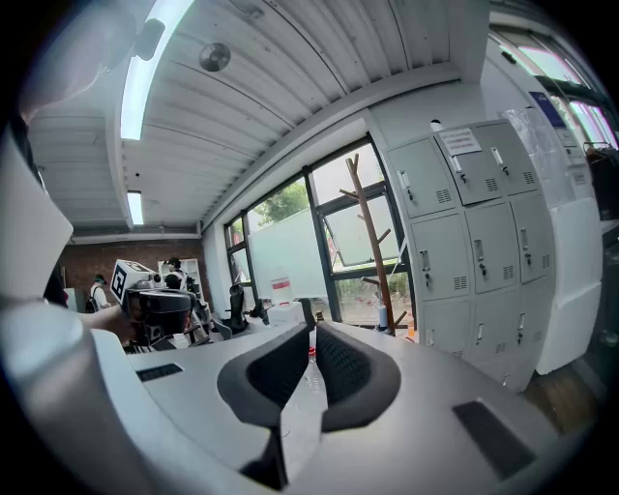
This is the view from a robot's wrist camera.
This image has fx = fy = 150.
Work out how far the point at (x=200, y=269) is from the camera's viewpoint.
The point at (x=200, y=269) sits about 3.7 metres away.

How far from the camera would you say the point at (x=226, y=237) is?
Roughly 3.5 metres from the viewpoint.

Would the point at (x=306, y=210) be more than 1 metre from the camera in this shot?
Yep.

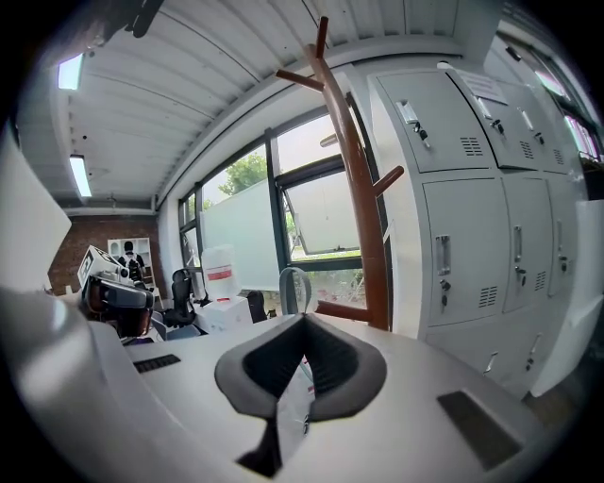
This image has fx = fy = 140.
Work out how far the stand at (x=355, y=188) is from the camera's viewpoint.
The stand at (x=355, y=188) sits about 0.2 metres away.

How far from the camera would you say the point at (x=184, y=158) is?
Roughly 1.7 metres from the viewpoint.

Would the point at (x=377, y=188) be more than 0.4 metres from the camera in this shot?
Nope.

